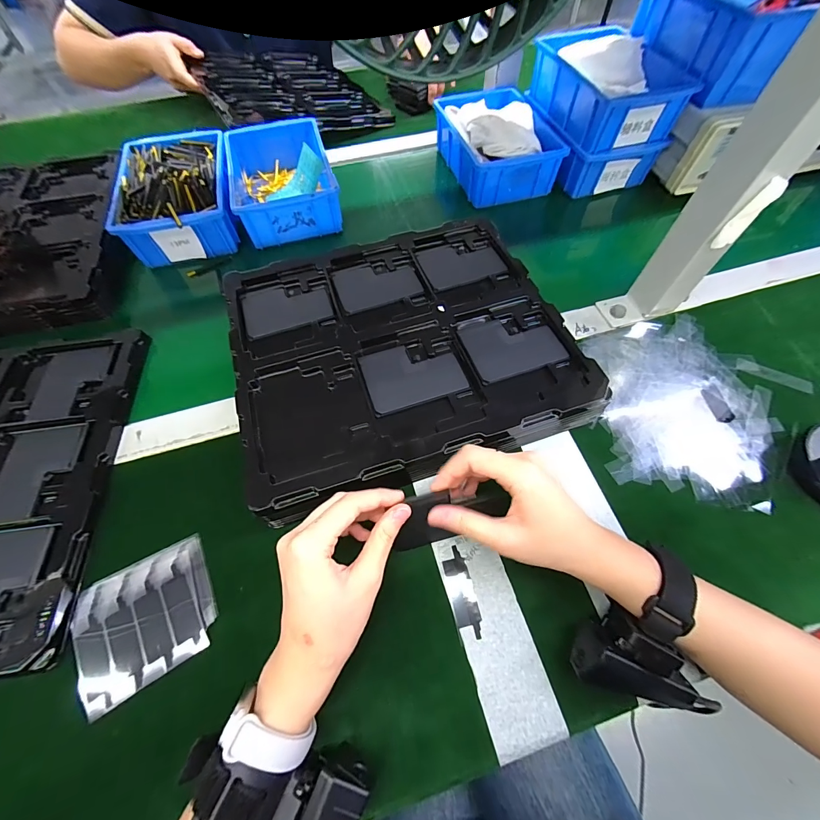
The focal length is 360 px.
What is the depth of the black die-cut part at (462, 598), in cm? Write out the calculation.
Edges: (452, 545), (478, 640)
True span ≈ 7.8 cm
Span in pixels = sqrt((478 - 452)^2 + (640 - 545)^2) = 98 px
Depth = focal length * true span / span in pixels = 360 * 7.8 / 98 = 28.7 cm
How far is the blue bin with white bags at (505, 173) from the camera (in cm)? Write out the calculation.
Edges: (437, 147), (569, 147)
True span ≈ 20.4 cm
Span in pixels = 569 - 437 = 132 px
Depth = focal length * true span / span in pixels = 360 * 20.4 / 132 = 55.6 cm
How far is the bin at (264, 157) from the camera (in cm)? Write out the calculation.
Edges: (272, 122), (292, 243)
True span ≈ 17.5 cm
Span in pixels = sqrt((292 - 272)^2 + (243 - 122)^2) = 123 px
Depth = focal length * true span / span in pixels = 360 * 17.5 / 123 = 51.2 cm
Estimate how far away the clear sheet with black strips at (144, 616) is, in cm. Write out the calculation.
Edges: (197, 534), (88, 721)
True span ≈ 16.9 cm
Span in pixels = sqrt((197 - 88)^2 + (721 - 534)^2) = 216 px
Depth = focal length * true span / span in pixels = 360 * 16.9 / 216 = 28.2 cm
